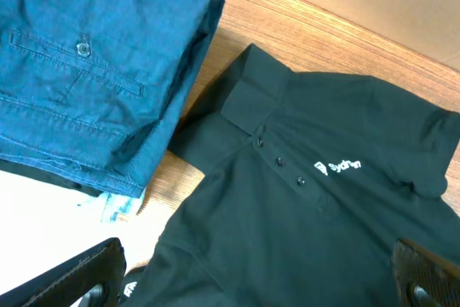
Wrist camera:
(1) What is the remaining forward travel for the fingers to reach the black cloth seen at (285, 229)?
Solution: 20.8 centimeters.
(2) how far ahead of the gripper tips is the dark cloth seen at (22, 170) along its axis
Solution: Approximately 19.4 centimeters.
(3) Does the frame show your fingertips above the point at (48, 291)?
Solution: Yes.
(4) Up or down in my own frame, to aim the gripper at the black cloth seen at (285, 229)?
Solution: You'd move down.
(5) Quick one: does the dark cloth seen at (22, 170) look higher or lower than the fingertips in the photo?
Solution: In the photo, the dark cloth seen at (22, 170) appears higher than the fingertips.
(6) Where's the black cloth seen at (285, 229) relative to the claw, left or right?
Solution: That's right.
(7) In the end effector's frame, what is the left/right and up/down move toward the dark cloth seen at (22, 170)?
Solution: Move the gripper 26.4 centimeters to the left and 7.8 centimeters down.
